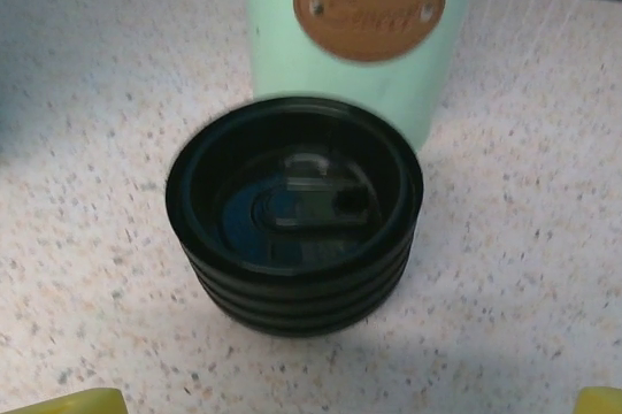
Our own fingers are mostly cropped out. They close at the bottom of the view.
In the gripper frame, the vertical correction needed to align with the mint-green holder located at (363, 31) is 2.7 in up.
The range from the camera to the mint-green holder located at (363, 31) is 7.0 in.
